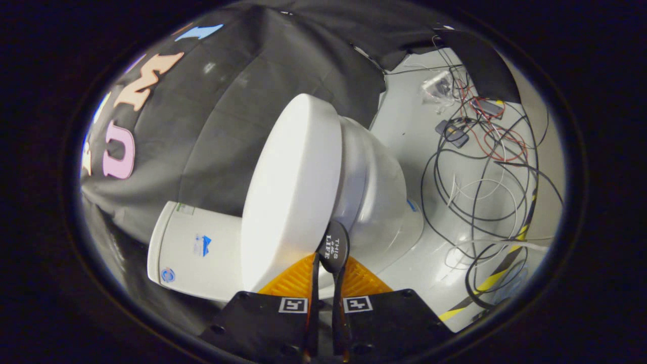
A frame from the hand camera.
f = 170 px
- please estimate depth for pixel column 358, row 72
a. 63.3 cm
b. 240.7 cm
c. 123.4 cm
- a
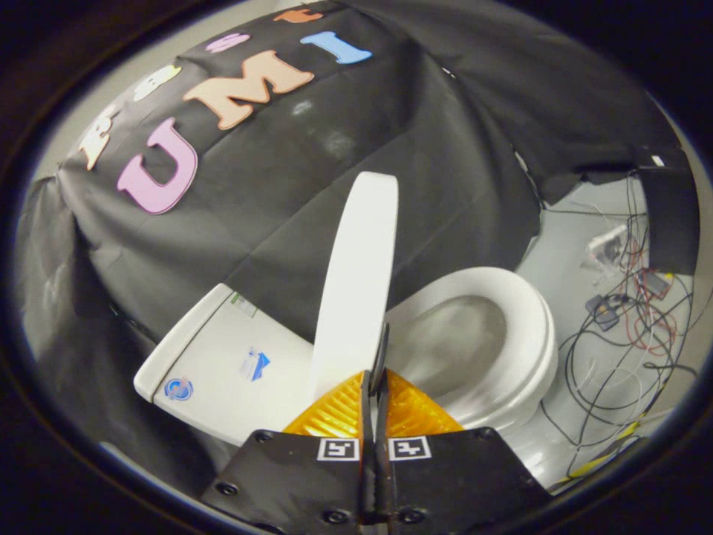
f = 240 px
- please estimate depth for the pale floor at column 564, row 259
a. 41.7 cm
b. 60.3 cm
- b
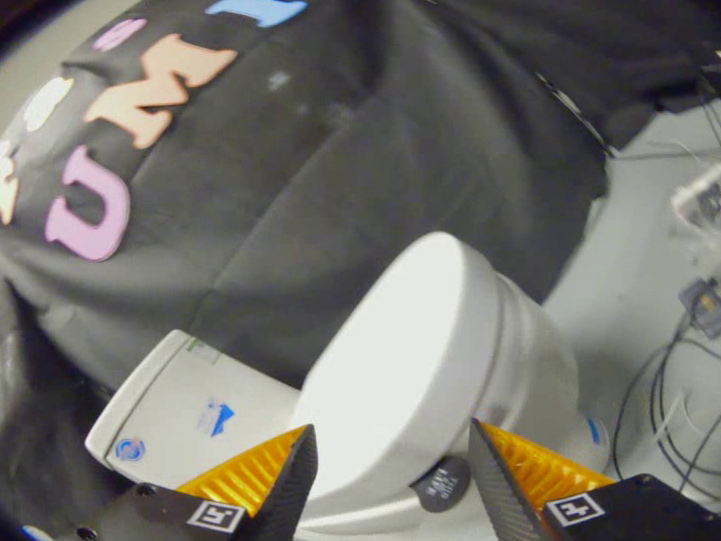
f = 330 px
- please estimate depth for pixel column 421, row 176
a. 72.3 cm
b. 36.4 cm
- a
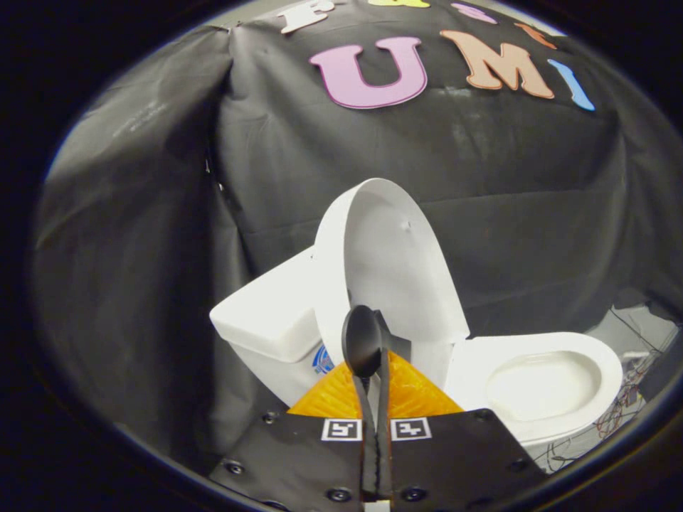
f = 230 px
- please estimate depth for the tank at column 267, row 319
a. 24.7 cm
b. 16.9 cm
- b
